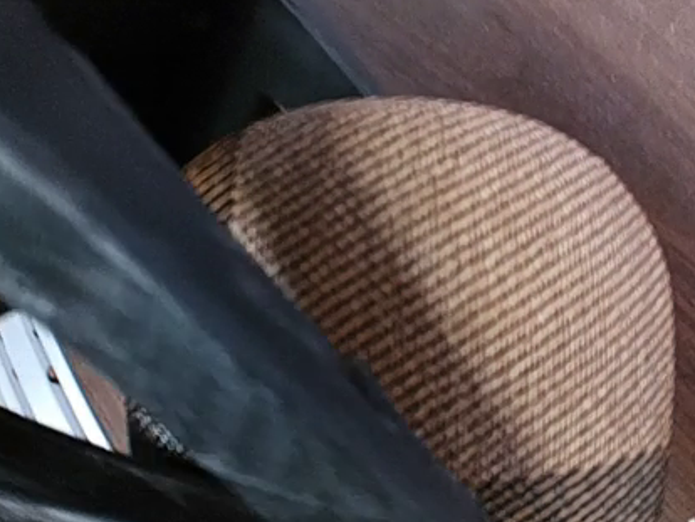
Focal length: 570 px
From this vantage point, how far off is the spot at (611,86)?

22.6 centimetres

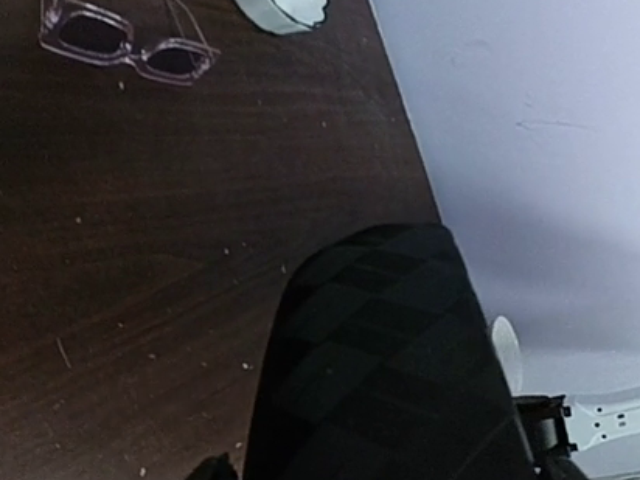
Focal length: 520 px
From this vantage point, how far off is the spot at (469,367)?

10.6 centimetres

